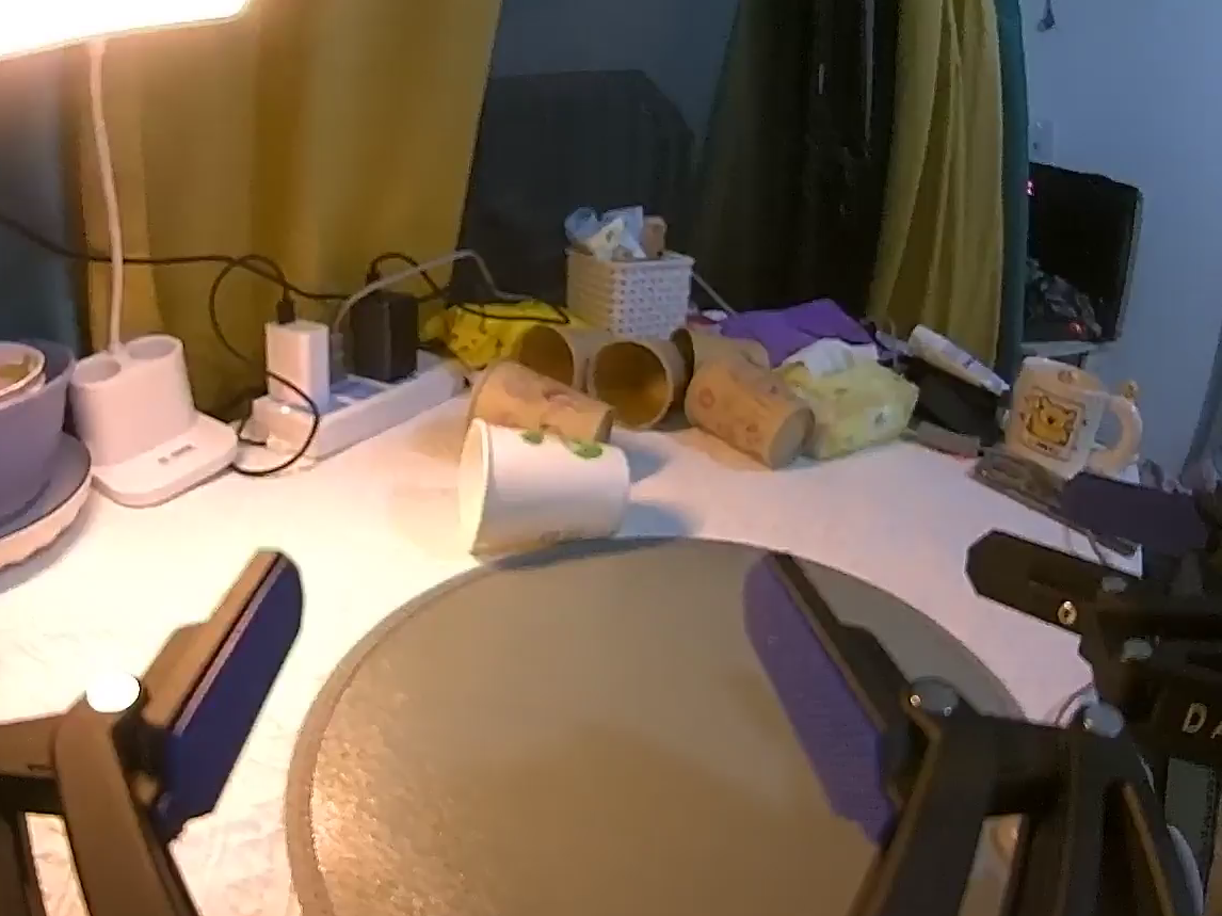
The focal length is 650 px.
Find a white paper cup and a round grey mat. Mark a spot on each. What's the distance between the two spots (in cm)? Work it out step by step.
White paper cup: at (545, 488), depth ≈ 32.8 cm
Round grey mat: at (630, 822), depth ≈ 18.6 cm
Offset in the image plane ≈ 10.2 cm
Depth offset = 32.8 - 18.6 = 14.2 cm
Straight-line distance = √(offset in the image plane² + depth offset²) = √(10.2² + 14.2²) = 17.5 cm
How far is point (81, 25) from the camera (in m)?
0.208
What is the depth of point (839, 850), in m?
0.165
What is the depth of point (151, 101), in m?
0.348
